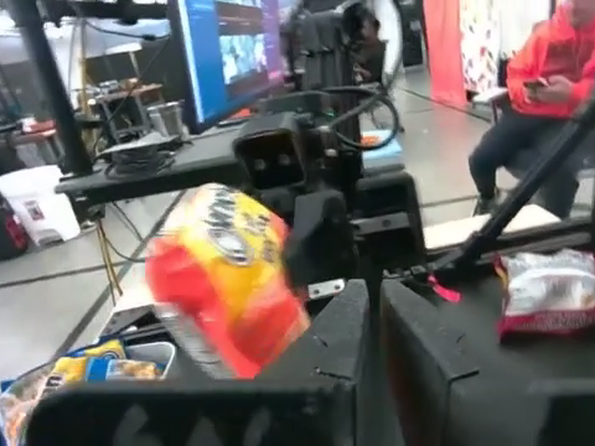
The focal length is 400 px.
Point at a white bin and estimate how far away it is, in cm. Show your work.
Pixel: (26, 186)
Edge pixels: (24, 170), (48, 240)
Size in the image = sqrt((48 - 24)^2 + (240 - 170)^2) = 74 px
Actual size: about 62.4 cm
Depth = focal length * actual size / size in the image = 400 * 62.4 / 74 = 337.3 cm
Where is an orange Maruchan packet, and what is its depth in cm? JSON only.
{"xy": [213, 264], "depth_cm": 16.4}
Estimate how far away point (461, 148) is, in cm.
385.6
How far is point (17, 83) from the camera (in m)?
4.140
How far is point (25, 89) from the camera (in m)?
4.201
